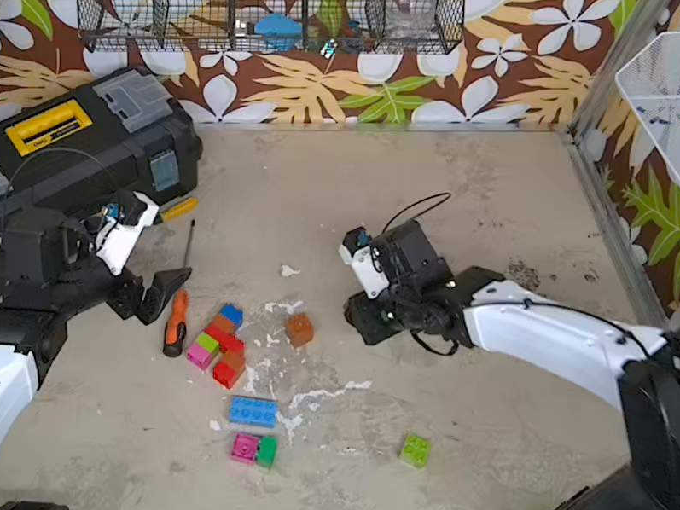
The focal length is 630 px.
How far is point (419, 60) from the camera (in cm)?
115.4
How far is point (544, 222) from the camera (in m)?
1.10
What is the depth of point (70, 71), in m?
1.18
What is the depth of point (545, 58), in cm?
114.9
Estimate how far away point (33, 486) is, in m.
0.82
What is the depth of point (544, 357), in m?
0.56
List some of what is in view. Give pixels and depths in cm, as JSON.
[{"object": "lime green lego brick", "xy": [416, 451], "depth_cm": 83.7}, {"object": "red long lego brick", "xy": [227, 340], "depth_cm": 92.3}, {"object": "dark green lego brick", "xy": [266, 450], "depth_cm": 83.5}, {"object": "blue object in basket", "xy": [280, 31], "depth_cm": 96.1}, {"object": "magenta lego brick", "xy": [244, 449], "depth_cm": 83.5}]
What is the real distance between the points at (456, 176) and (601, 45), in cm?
34.0
